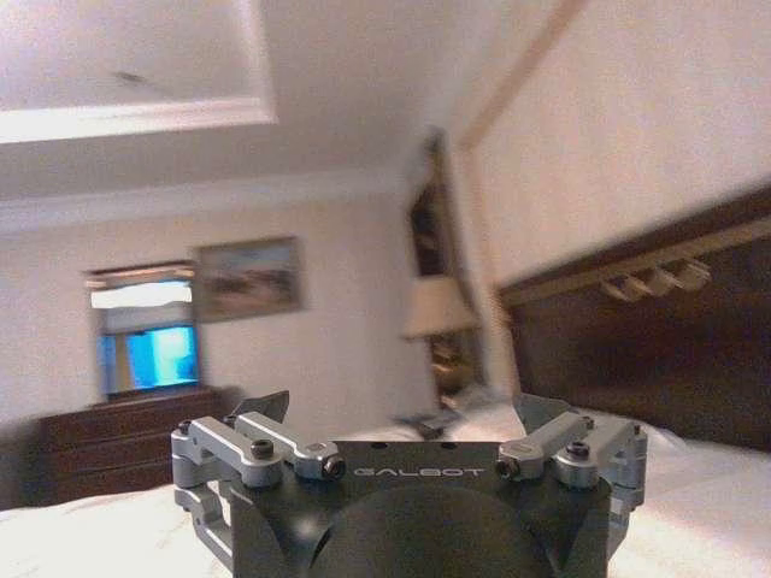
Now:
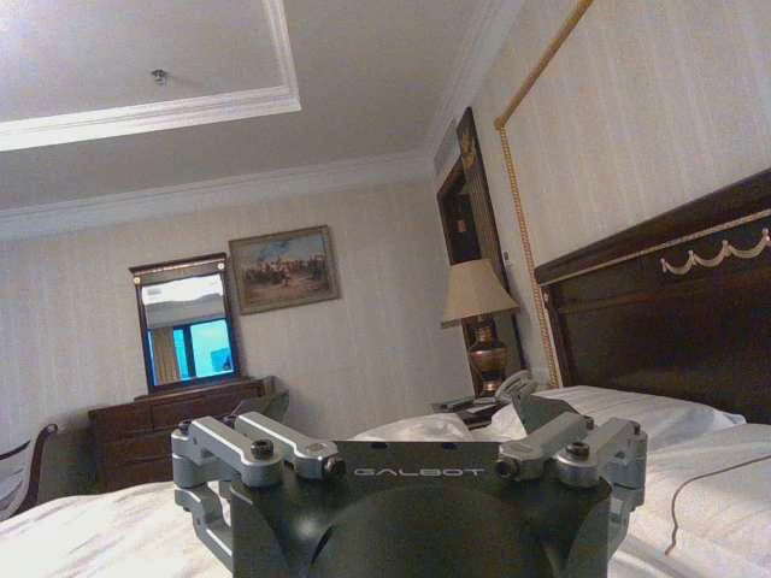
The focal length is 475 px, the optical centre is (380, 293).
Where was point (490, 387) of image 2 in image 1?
[450, 401]
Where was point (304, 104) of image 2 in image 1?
[276, 115]
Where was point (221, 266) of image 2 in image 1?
[187, 273]
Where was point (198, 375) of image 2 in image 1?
[155, 383]
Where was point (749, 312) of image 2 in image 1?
[685, 338]
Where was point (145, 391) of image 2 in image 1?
[99, 399]
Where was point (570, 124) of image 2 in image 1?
[531, 152]
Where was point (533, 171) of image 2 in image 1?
[496, 194]
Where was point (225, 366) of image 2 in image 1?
[186, 375]
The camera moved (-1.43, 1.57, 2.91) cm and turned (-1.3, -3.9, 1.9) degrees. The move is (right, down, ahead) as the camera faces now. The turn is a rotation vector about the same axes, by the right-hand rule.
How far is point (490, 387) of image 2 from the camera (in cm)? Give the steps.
In image 1: (450, 401)
Lens distortion: small
Without the rotation = (450, 401) rotated by (1.3, 3.9, -1.9) degrees = (486, 388)
Disparity in x = 486 - 490 = -4 px, too small to triangulate
Estimated depth ~ 246.0 cm
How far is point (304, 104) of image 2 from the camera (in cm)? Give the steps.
In image 1: (276, 115)
Lens distortion: small
Without the rotation = (276, 115) rotated by (1.3, 3.9, -1.9) degrees = (303, 108)
Disparity in y = 108 - 104 = 4 px, too small to triangulate
Estimated depth ~ 288.3 cm
